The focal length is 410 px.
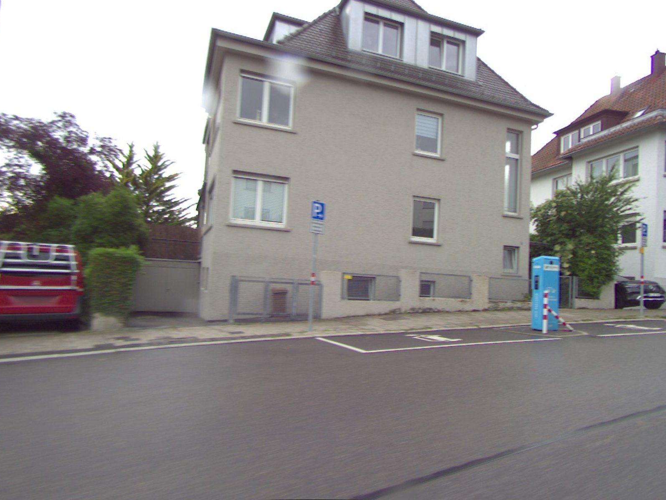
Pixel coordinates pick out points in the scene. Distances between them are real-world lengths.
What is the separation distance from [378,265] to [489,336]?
550 centimetres

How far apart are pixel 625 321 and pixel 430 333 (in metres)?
6.51

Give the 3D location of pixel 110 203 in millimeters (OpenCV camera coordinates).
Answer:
(-7970, -1609, 14421)

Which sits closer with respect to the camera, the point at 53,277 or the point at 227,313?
the point at 53,277

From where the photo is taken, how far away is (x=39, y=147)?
56.5 feet

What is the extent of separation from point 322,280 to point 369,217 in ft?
10.1

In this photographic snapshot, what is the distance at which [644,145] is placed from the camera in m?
18.9

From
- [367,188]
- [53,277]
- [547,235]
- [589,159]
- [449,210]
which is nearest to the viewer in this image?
[53,277]

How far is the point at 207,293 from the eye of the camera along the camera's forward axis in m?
11.9

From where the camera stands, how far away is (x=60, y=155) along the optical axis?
15.8m

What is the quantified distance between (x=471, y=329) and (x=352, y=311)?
3600 millimetres

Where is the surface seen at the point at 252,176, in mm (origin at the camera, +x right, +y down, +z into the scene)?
(-2523, -2202, 12743)

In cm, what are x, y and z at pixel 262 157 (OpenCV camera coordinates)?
(-218, -277, 1266)

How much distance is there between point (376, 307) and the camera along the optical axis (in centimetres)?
1279

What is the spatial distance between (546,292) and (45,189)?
60.3 ft

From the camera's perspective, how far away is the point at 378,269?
14020mm

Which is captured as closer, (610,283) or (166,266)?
(610,283)

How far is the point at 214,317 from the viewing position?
11.9 m

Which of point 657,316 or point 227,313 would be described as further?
point 657,316

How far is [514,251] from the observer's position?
1638 cm

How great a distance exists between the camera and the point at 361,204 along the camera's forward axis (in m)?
13.8

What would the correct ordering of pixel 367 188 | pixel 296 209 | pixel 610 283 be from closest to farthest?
pixel 296 209 → pixel 367 188 → pixel 610 283

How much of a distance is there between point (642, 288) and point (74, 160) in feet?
77.6
